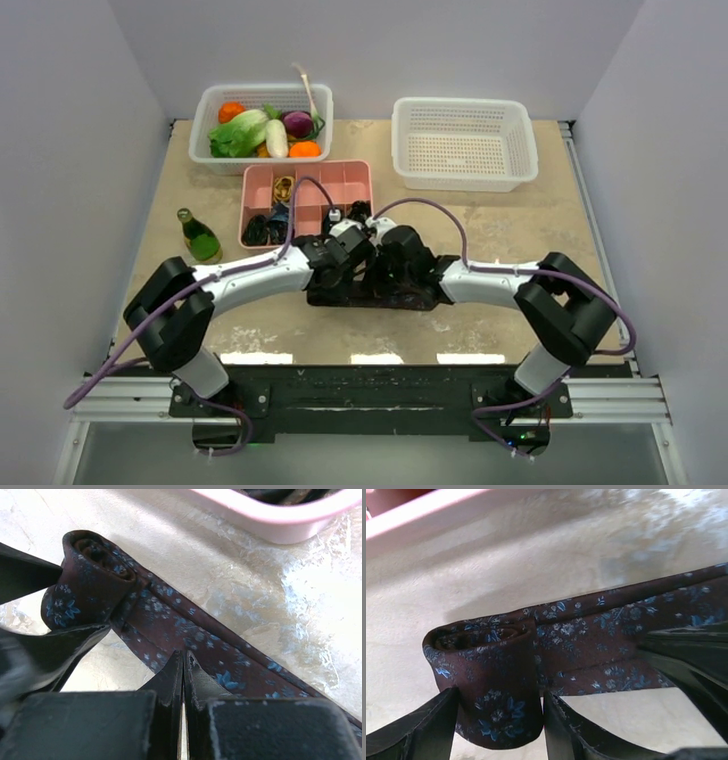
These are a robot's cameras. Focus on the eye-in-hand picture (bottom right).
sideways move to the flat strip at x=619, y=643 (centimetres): 6.8 to the right
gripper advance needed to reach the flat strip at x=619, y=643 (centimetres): 2.4
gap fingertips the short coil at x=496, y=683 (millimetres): 24
